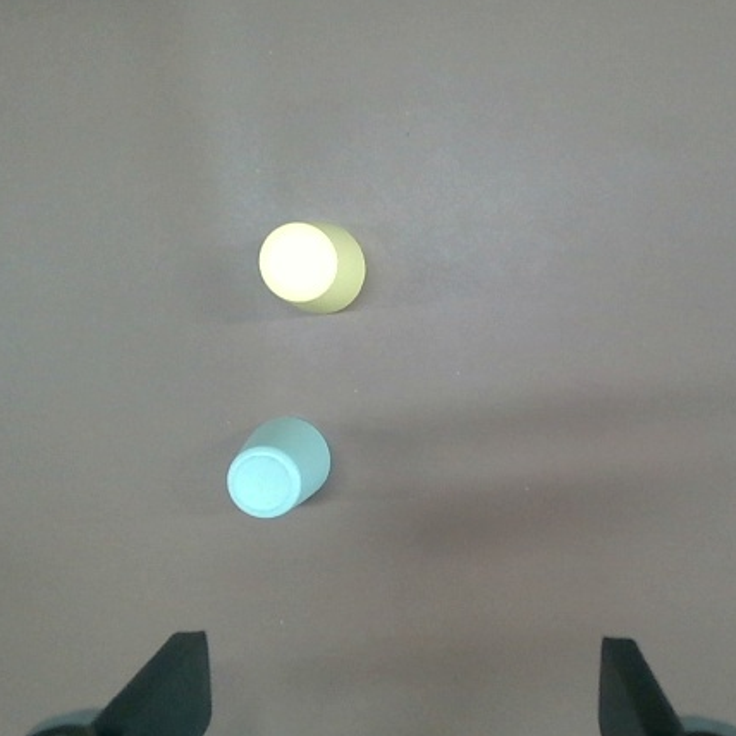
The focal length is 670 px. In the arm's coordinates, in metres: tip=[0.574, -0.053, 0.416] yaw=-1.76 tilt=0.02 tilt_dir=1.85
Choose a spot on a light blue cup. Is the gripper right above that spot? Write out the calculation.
Light blue cup: at (281, 466)
Going straight down, the gripper lands at: (445, 419)
Offset right in the picture ~ -0.123 m
Offset up in the picture ~ -0.023 m
Picture right, in the arm's axes = (cos(yaw), sin(yaw)) = (cos(-1.76), sin(-1.76)) = (-0.188, -0.982)
Picture up, in the arm's axes = (-sin(yaw), cos(yaw)) = (0.982, -0.188)
Move = offset right * picture right + offset up * picture up = -0.123 * (-0.188, -0.982) + (-0.023) * (0.982, -0.188) = (0.001, 0.125) m
Target = tip + move = (0.574, -0.053) + (0.001, 0.125) = (0.575, 0.072) m
Distance to move = sqrt(0.001**2 + 0.125**2) = 0.125 m
Lined up (within 0.02 m)? 0.125 >= 0.02, so no
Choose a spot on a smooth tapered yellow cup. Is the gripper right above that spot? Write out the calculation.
Smooth tapered yellow cup: at (310, 262)
Going straight down, the gripper lands at: (445, 419)
Offset right in the picture ~ -0.093 m
Offset up in the picture ~ 0.127 m
Picture right, in the arm's axes = (cos(yaw), sin(yaw)) = (cos(-1.76), sin(-1.76)) = (-0.188, -0.982)
Picture up, in the arm's axes = (-sin(yaw), cos(yaw)) = (0.982, -0.188)
Move = offset right * picture right + offset up * picture up = -0.093 * (-0.188, -0.982) + 0.127 * (0.982, -0.188) = (0.142, 0.067) m
Target = tip + move = (0.574, -0.053) + (0.142, 0.067) = (0.716, 0.014) m
Distance to move = sqrt(0.142**2 + 0.067**2) = 0.157 m
Lined up (within 0.02 m)? 0.157 >= 0.02, so no
